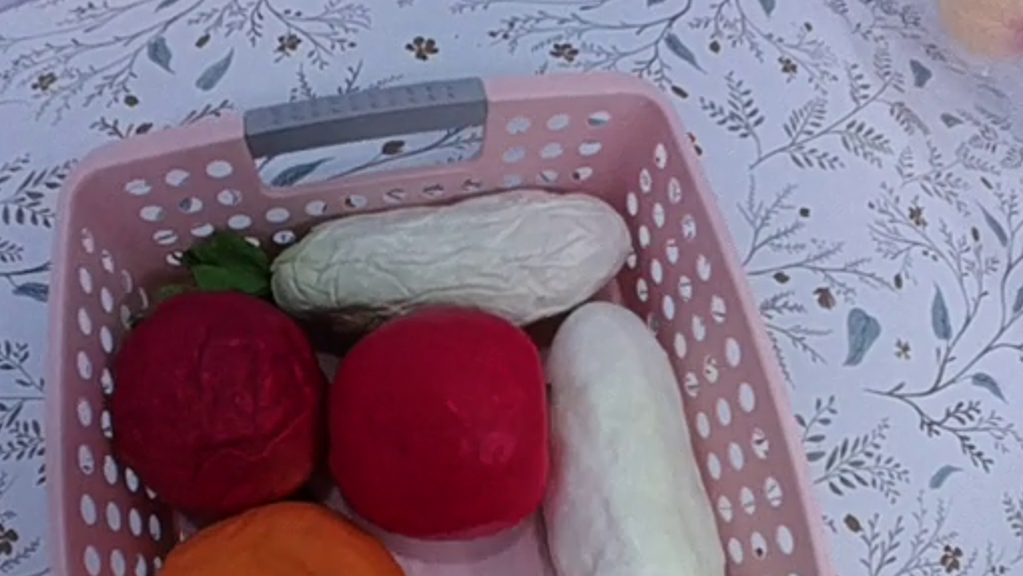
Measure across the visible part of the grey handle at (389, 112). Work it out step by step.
Real size ≈ 7.9 cm
Edge pixels: (244, 134), (487, 98)
Size in the image = √((487 − 244)² + (134 − 98)²) = 246 px
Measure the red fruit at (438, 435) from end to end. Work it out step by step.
Real size ≈ 6.7 cm
Edge pixels: (438, 310), (438, 536)
Size in the image = 536 − 310 = 226 px
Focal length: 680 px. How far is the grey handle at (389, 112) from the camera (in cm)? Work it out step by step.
Depth = focal length × real size / size in the image = 680 × 7.9 / 246 = 21.8 cm
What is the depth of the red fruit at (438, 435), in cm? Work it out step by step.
Depth = focal length × real size / size in the image = 680 × 6.7 / 226 = 20.2 cm
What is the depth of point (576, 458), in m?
0.21
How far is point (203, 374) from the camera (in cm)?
18.8
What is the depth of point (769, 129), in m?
0.32
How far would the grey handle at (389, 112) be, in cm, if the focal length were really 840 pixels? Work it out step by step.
Depth = focal length × real size / size in the image = 840 × 7.9 / 246 = 27.0 cm
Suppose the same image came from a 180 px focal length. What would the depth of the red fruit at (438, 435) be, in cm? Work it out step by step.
Depth = focal length × real size / size in the image = 180 × 6.7 / 226 = 5.3 cm
